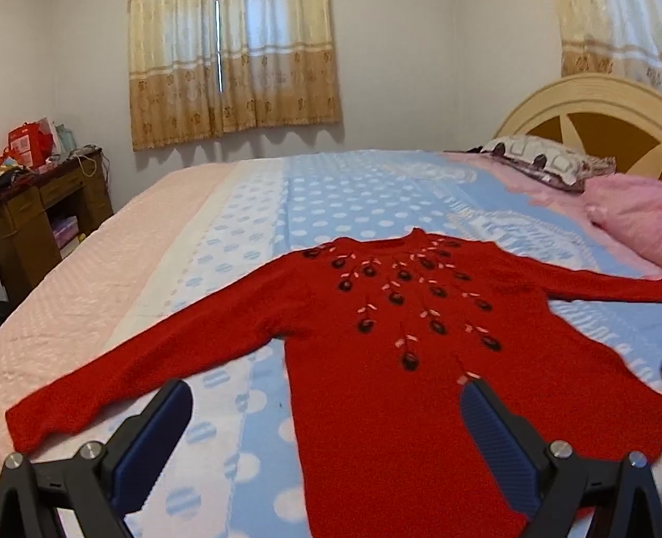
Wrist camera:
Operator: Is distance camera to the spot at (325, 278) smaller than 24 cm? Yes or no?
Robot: No
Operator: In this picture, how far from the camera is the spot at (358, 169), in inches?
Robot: 43.9 in
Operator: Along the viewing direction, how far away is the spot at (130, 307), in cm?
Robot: 42.4 cm
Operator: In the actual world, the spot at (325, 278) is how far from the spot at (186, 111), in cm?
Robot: 205.0 cm
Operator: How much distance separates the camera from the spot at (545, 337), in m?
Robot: 0.314 m
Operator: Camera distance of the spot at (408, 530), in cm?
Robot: 15.2 cm
